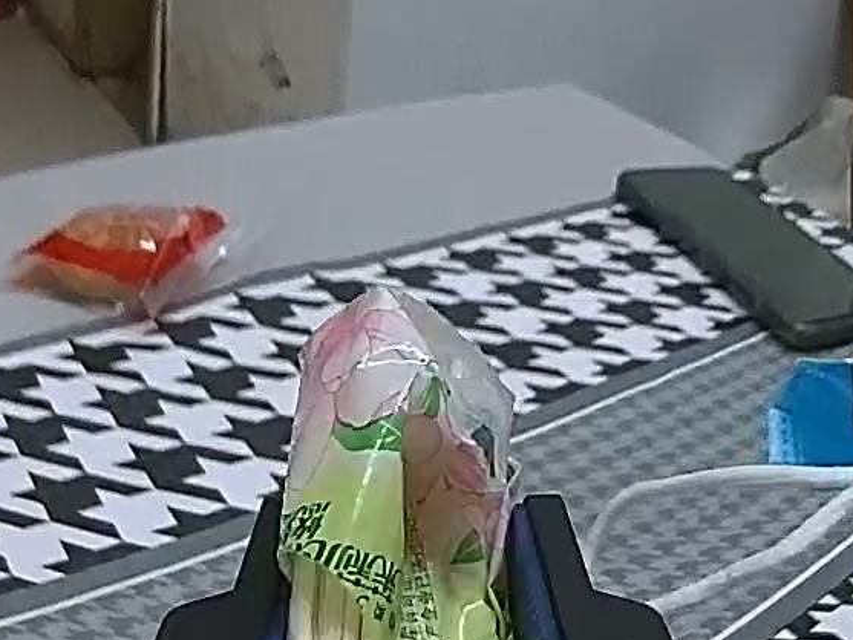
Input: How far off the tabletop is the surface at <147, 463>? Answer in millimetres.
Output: ~0 millimeters
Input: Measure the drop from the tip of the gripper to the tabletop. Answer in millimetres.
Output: ~115 millimeters
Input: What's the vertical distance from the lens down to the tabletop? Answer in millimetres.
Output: ~211 millimeters
